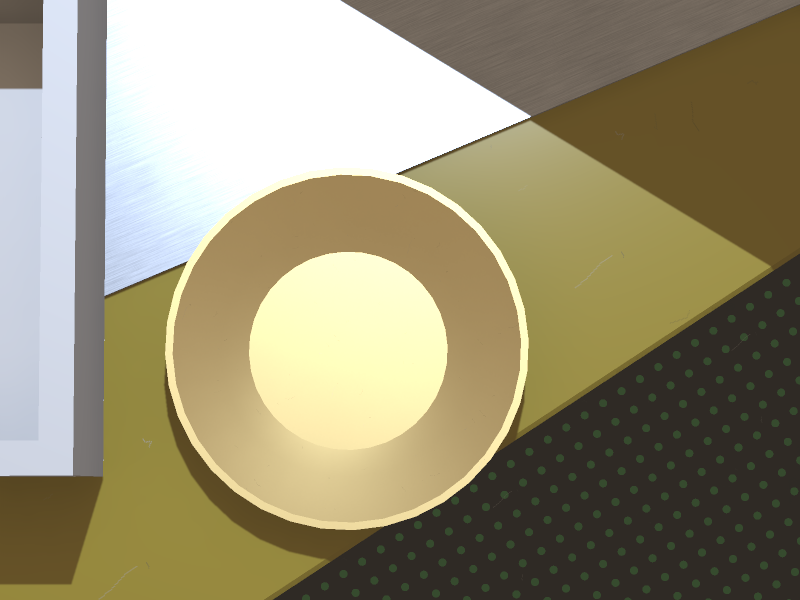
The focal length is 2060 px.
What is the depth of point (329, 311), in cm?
84.5
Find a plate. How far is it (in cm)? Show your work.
Pixel: (346, 348)
Opposite edges: (185, 429), (508, 267)
Size in pixels = √((508 − 185)² + (429 − 267)²) = 361 px
True size ≈ 14.4 cm
Depth = focal length × true size / size in pixels = 2060 × 14.4 / 361 = 82.2 cm
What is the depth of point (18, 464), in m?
0.77
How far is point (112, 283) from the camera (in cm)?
84.7
